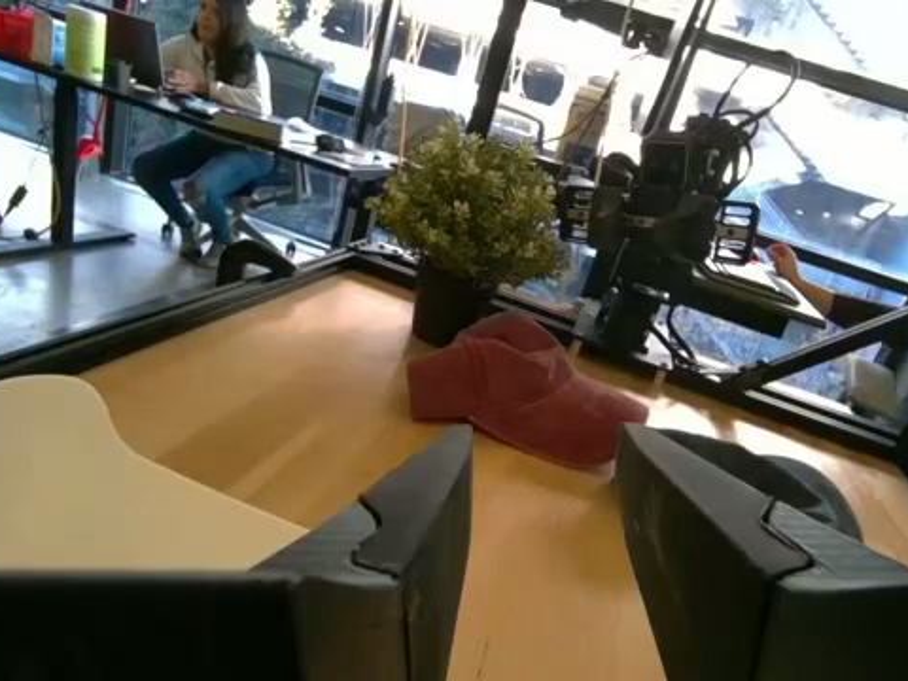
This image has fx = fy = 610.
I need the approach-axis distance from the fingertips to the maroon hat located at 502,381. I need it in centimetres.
approximately 37.5cm
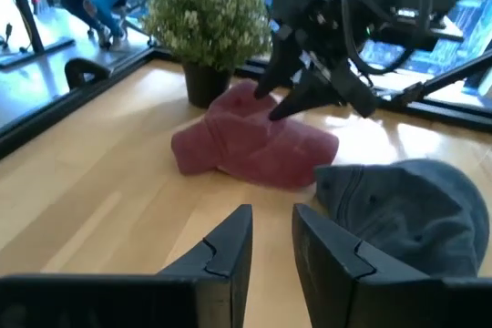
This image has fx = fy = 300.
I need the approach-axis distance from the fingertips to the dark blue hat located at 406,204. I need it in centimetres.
approximately 18.7cm
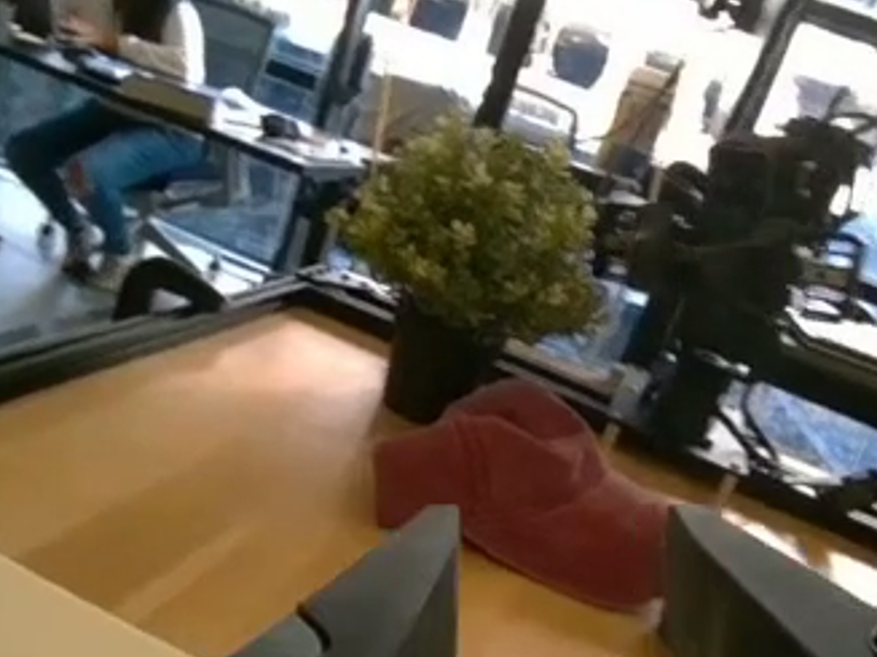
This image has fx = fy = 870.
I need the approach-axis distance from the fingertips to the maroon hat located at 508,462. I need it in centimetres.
approximately 37.4cm
